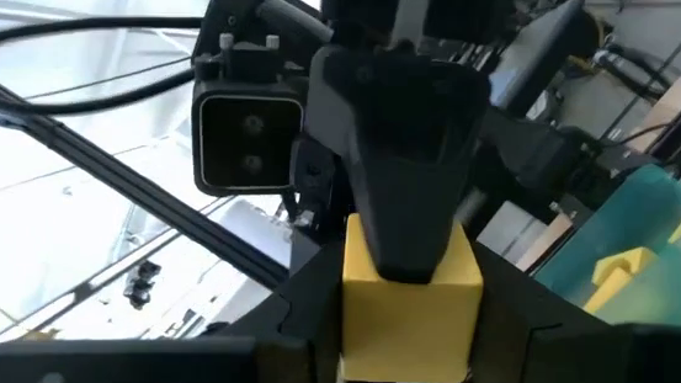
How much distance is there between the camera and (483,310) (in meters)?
0.08

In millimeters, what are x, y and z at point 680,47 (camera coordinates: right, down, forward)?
(2087, -885, 2380)

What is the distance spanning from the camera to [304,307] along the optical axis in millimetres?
70

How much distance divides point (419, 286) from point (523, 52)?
3.545 ft

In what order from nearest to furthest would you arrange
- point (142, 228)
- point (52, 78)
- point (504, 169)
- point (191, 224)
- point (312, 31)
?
point (312, 31) → point (191, 224) → point (504, 169) → point (52, 78) → point (142, 228)

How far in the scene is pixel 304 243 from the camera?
17.3cm

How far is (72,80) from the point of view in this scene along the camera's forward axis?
2.99 metres

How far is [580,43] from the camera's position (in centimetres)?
88.9

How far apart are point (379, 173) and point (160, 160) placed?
429.0 cm

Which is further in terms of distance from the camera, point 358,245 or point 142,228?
point 142,228

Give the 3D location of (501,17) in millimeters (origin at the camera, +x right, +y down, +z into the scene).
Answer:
(58, -62, 142)

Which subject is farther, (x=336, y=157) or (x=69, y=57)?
(x=69, y=57)

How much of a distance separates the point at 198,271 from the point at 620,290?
4.52 m

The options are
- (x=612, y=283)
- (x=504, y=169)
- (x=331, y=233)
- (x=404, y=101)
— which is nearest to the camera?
(x=404, y=101)

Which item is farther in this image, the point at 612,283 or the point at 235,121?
the point at 612,283

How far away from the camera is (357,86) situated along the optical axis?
0.13m

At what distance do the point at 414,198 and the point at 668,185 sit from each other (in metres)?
0.43

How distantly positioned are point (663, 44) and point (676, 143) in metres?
2.88

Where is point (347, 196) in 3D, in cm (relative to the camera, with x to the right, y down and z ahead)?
(0.3, 0.2, 18.0)

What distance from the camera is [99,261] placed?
3.87 m

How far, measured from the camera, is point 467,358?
8.9cm

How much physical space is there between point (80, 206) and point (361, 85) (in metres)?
4.11

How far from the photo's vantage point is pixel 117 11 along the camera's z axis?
2.97 metres
